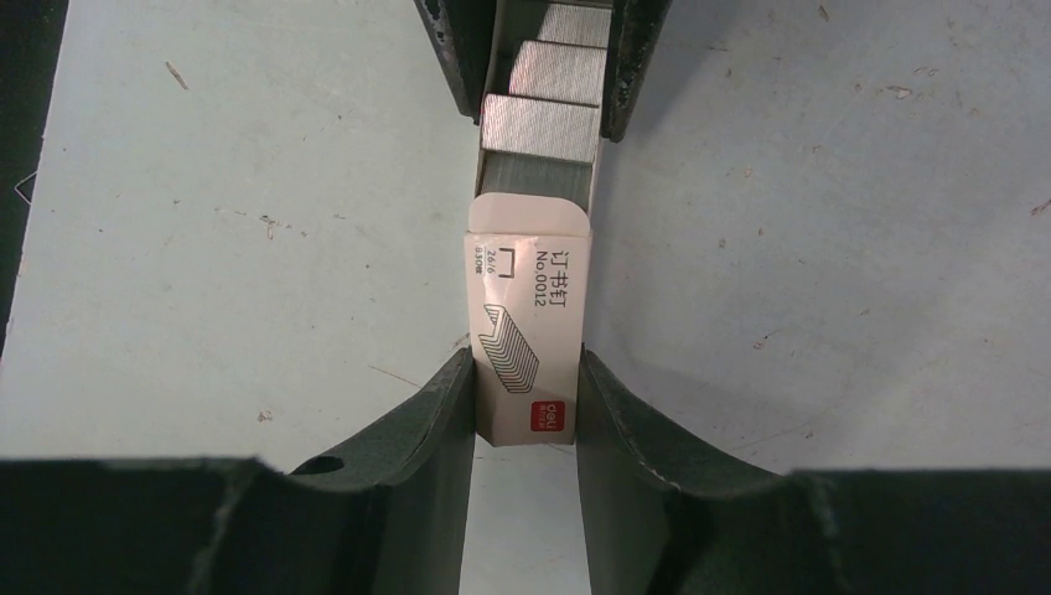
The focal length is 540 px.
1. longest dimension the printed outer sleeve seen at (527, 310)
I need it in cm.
6.2
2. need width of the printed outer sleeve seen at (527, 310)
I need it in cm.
2.7
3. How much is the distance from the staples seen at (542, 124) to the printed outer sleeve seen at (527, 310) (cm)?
4.2
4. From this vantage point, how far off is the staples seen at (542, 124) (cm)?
11.9
